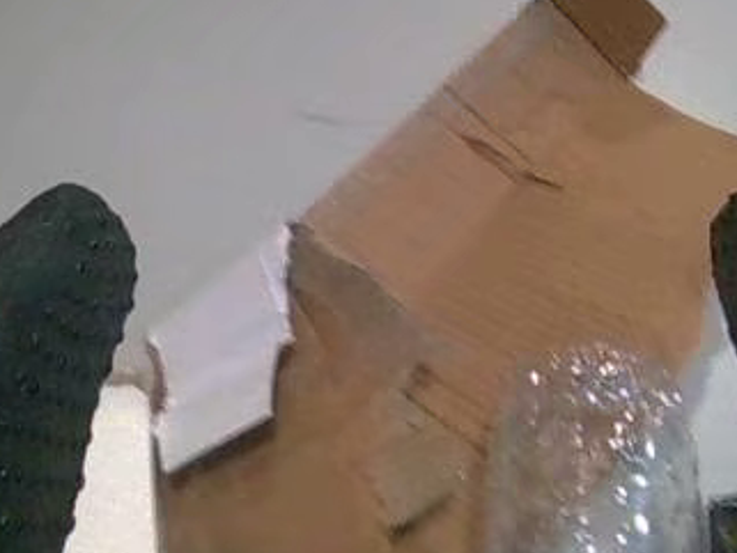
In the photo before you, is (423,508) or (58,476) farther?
(423,508)

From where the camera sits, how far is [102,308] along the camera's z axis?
94 millimetres

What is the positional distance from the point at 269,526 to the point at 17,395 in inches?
8.38

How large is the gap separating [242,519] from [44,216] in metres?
0.207

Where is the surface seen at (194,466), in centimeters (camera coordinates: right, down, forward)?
(-5.4, 5.8, 29.4)

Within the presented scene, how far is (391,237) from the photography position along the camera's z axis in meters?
0.350

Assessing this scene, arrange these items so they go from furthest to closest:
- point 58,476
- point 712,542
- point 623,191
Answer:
1. point 623,191
2. point 712,542
3. point 58,476

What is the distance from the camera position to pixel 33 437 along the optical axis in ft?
0.249

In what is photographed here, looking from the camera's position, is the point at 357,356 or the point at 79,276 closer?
the point at 79,276

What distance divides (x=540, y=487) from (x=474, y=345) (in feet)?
0.280

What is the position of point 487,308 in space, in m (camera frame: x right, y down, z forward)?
(0.041, 0.010, 0.324)

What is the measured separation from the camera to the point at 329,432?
11.32 inches

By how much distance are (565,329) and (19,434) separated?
0.252m

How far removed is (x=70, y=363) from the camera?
8.5 cm

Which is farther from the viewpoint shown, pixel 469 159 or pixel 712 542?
pixel 469 159

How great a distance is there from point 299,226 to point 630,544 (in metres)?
0.149

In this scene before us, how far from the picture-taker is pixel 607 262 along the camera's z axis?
1.053 feet

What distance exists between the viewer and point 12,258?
0.265 ft

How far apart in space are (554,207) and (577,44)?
8.0 centimetres

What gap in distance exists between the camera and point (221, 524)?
0.925 ft

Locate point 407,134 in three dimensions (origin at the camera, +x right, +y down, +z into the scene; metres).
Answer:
(0.016, -0.058, 0.374)

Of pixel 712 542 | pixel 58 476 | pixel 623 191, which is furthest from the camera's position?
pixel 623 191

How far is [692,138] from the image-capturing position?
1.160 feet
